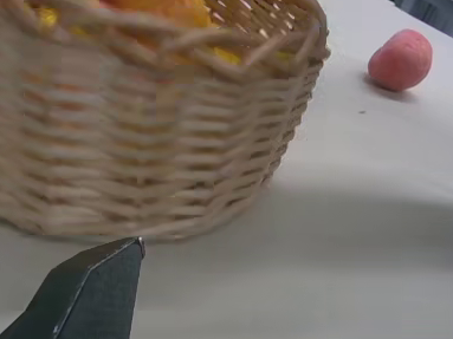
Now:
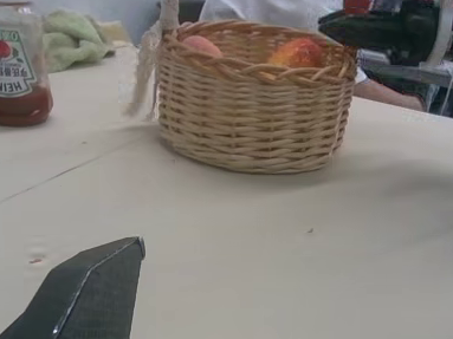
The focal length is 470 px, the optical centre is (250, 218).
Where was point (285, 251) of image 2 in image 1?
[334, 115]
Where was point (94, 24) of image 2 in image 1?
out of view
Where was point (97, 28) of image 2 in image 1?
out of view
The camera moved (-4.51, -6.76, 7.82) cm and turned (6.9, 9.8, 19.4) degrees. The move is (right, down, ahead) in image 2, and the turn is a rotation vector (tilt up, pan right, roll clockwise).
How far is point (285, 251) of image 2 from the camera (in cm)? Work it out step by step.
In image 1: (334, 115)
Lens distortion: small
Corrected for the turn = (334, 115) rotated by (-6.9, -9.8, -19.4) degrees = (225, 165)
Disparity in y = 165 − 251 = -86 px
Pixels from centre = 165 − 218 = -53 px
Depth = (focal length × move down − pixels from centre × move ahead) ÷ disparity = (470 × (-6.76) − (-53) × 7.82) ÷ (-86) = (-3177.2 − (-414.46)) ÷ (-86) = -2762.74 ÷ (-86) = 32.1 cm
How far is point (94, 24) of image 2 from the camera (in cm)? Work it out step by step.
In image 1: out of view, so can't triangulate
Estimated depth ≈ 70.0 cm
